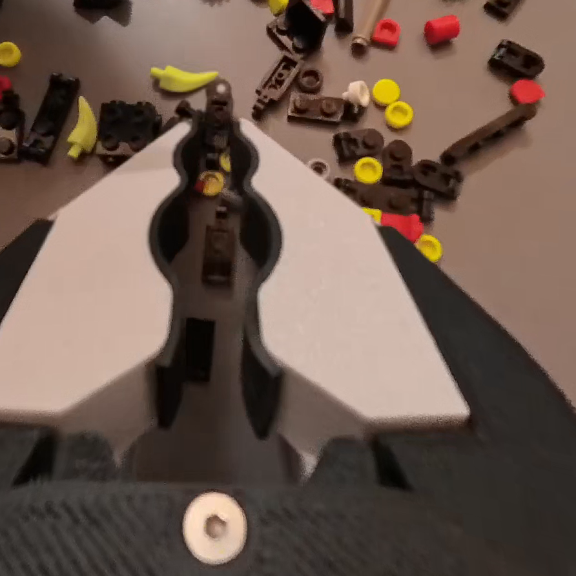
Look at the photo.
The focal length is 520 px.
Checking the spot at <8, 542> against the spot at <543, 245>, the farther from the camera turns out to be the spot at <543, 245>.
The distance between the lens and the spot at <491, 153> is 6 inches.
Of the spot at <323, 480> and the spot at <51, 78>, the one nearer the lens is the spot at <323, 480>.
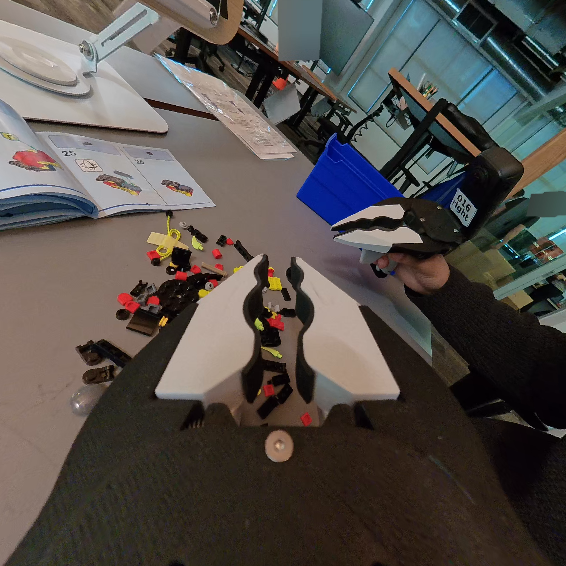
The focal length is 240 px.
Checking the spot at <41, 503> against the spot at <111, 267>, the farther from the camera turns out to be the spot at <111, 267>.
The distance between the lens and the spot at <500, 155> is 9 inches.
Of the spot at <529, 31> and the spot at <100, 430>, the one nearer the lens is the spot at <100, 430>.
